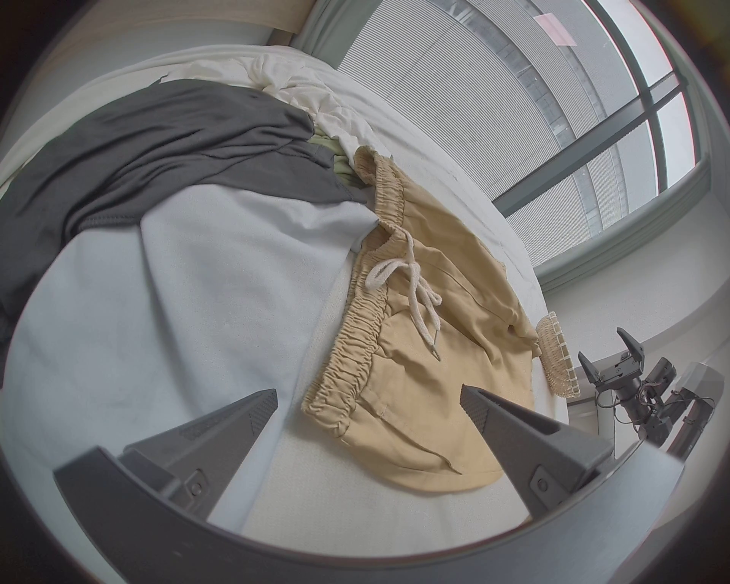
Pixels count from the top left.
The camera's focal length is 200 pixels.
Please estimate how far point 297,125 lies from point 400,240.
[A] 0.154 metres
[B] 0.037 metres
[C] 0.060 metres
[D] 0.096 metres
[A] 0.154 metres
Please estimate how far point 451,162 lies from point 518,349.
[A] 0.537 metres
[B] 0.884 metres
[B] 0.884 metres
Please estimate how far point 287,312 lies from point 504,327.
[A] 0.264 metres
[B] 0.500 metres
[A] 0.264 metres
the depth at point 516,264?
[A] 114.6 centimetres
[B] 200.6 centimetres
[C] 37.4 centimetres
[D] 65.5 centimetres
[D] 65.5 centimetres
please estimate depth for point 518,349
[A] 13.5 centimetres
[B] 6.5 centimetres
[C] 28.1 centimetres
[C] 28.1 centimetres
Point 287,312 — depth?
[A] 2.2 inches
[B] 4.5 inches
[B] 4.5 inches
